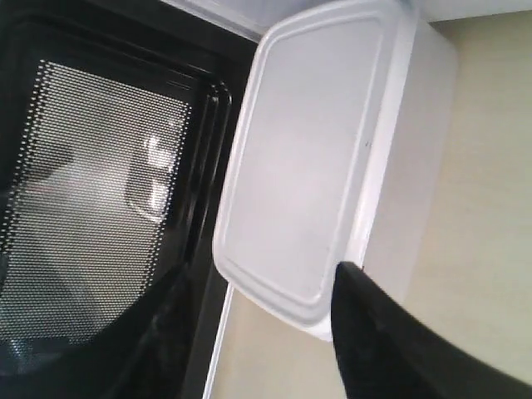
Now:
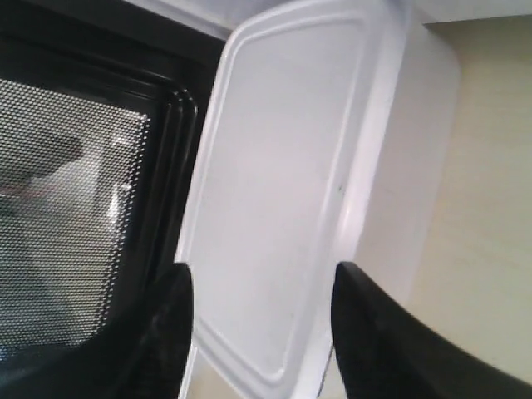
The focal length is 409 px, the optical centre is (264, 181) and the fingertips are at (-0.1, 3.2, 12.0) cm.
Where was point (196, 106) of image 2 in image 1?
[231, 96]
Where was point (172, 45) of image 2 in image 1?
[212, 44]
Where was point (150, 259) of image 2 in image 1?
[187, 238]
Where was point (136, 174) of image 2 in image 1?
[178, 159]
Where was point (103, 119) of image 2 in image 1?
[151, 105]
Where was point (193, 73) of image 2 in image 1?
[229, 69]
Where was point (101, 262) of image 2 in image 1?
[139, 246]
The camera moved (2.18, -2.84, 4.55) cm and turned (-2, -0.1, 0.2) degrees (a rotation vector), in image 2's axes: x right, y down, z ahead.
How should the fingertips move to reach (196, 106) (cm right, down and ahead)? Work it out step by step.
In image 1: (231, 96)
Lens distortion: small
Without the rotation = (231, 96) rotated by (2, 0.1, -0.2) degrees = (231, 81)
Parallax in x = 231 - 196 = 35 px
Pixels from centre = 231 - 264 = -33 px
Depth = (focal length * move right - pixels from centre * move ahead) / parallax = (409 * 2.18 - (-33) * 4.55) / 35 = (891.62 - (-150.15)) / 35 = 1041.77 / 35 = 29.8 cm
Right of the camera = (x - centre x) * depth / focal length = (196 - 264) * 29.8 / 409 = -5.0 cm
Down from the camera = (y - centre y) * depth / focal length = (106 - 181) * 29.8 / 409 = -5.5 cm
From the fingertips = (right, down, depth) - fingertips = (-5.0, -5.5, 29.8) - (-0.1, 3.2, 12.0) = (-4.9, -8.7, 17.8) cm
Between the fingers? no
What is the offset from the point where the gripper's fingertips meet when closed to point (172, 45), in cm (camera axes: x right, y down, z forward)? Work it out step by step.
In image 1: (212, 44)
Lens distortion: small
Without the rotation = (212, 44) rotated by (2, 0.1, -0.2) degrees = (212, 28)
Parallax in x = 212 - 172 = 40 px
Pixels from centre = 212 - 264 = -52 px
Depth = (focal length * move right - pixels from centre * move ahead) / parallax = (409 * 2.18 - (-52) * 4.55) / 40 = (891.62 - (-236.6)) / 40 = 1128.22 / 40 = 28.2 cm
Right of the camera = (x - centre x) * depth / focal length = (172 - 264) * 28.2 / 409 = -6.3 cm
Down from the camera = (y - centre y) * depth / focal length = (45 - 181) * 28.2 / 409 = -9.4 cm
From the fingertips = (right, down, depth) - fingertips = (-6.3, -9.4, 28.2) - (-0.1, 3.2, 12.0) = (-6.2, -12.6, 16.2) cm
Between the fingers? no
